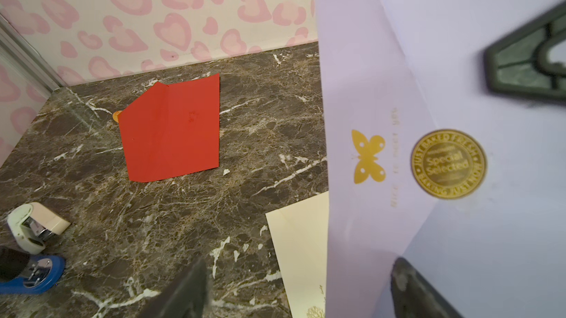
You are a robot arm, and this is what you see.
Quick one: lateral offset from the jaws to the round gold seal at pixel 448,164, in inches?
2.1 inches to the right, more or less.
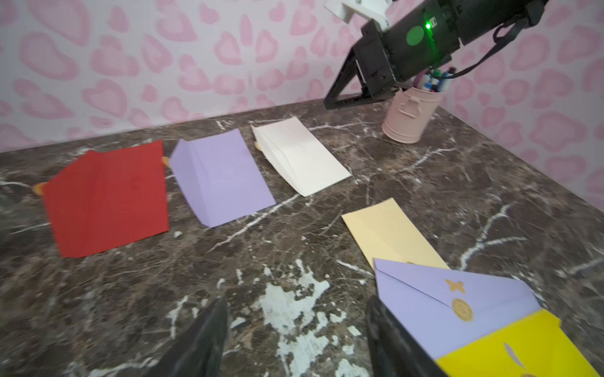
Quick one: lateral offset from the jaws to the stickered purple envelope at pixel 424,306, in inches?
6.6 inches to the right, more or less.
